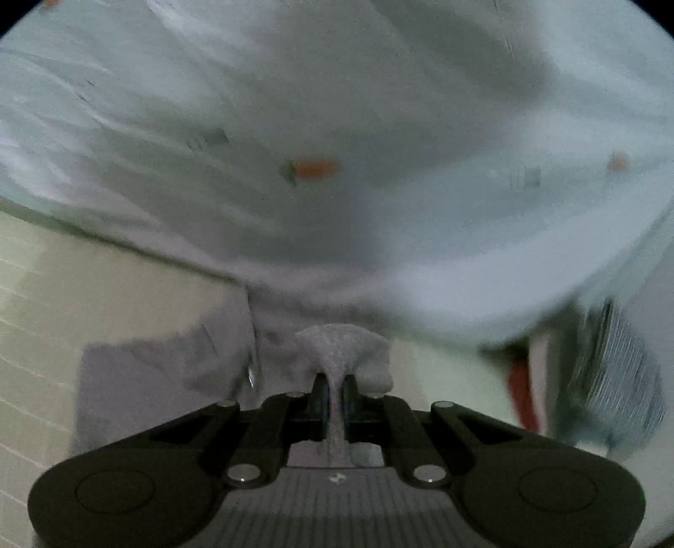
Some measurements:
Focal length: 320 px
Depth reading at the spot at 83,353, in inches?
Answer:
10.3 inches
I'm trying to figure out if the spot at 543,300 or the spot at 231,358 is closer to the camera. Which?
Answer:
the spot at 231,358
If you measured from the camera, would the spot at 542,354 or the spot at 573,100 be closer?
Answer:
the spot at 573,100
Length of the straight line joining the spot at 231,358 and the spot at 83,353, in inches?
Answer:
7.2 inches
